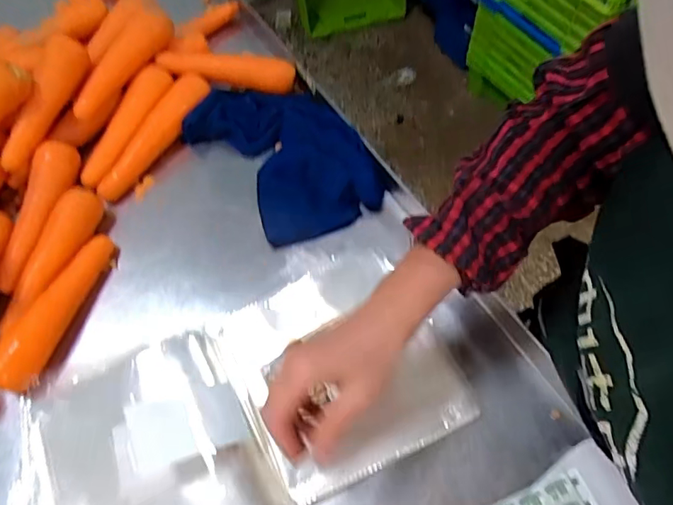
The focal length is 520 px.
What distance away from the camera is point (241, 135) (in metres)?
0.696

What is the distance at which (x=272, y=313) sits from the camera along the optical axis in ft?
1.877

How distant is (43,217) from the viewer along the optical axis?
2.026 feet

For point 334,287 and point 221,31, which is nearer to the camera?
point 334,287

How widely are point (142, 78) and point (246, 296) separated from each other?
0.347m

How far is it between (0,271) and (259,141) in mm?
346

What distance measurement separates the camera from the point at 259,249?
0.621 metres

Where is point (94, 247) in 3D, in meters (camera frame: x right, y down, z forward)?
(-0.279, -0.005, 0.596)

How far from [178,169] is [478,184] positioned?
0.449 meters

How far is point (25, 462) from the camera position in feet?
1.685

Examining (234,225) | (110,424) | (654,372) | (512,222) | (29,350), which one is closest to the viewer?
(654,372)

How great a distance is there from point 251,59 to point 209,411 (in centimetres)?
47.5

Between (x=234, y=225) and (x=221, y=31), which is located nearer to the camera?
(x=234, y=225)

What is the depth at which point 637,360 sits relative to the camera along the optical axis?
317 millimetres

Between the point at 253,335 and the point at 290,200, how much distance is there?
166 millimetres

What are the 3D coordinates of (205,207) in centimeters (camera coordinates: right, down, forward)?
(-16.8, -5.7, 66.0)

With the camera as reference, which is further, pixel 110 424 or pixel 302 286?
pixel 302 286

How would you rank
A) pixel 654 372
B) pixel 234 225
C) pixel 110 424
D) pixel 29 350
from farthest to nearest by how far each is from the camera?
pixel 234 225
pixel 29 350
pixel 110 424
pixel 654 372

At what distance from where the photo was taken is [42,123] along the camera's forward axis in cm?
65.6

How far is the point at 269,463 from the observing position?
1.586 feet

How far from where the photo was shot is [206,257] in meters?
0.626

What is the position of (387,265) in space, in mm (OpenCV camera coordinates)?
(56, 14, 563)

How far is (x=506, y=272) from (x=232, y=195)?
38.9 centimetres
